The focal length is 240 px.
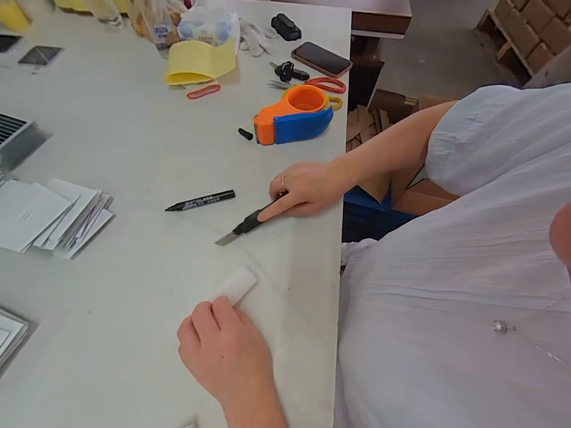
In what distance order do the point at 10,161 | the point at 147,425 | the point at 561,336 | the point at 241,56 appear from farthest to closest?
the point at 241,56 > the point at 10,161 > the point at 147,425 > the point at 561,336

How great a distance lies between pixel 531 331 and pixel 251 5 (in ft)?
3.282

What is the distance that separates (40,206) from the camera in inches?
14.21

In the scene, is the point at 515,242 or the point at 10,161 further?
the point at 10,161

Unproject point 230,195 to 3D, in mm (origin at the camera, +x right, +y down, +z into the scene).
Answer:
(-97, -32, 427)

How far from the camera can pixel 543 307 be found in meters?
0.159

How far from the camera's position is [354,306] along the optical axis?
330mm

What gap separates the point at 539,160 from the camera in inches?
8.47

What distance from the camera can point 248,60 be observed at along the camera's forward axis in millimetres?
622

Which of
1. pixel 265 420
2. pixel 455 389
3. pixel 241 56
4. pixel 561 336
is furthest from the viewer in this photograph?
pixel 241 56

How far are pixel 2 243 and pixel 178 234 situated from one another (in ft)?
0.736

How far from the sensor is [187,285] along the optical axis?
388 millimetres

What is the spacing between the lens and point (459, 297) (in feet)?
0.693

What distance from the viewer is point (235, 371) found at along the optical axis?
25.5 cm

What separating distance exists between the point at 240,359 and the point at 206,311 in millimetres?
64

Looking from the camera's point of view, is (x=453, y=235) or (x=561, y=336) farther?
(x=453, y=235)

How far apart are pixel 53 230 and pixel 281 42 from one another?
0.676m

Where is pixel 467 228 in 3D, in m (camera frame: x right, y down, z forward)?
(0.177, 0.014, 0.234)

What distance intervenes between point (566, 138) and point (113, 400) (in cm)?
54.1

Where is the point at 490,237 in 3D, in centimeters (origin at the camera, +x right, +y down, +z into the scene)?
(18.1, 2.1, 21.3)

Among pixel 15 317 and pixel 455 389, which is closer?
pixel 455 389

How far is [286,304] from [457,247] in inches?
8.92

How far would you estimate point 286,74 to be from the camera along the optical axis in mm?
589
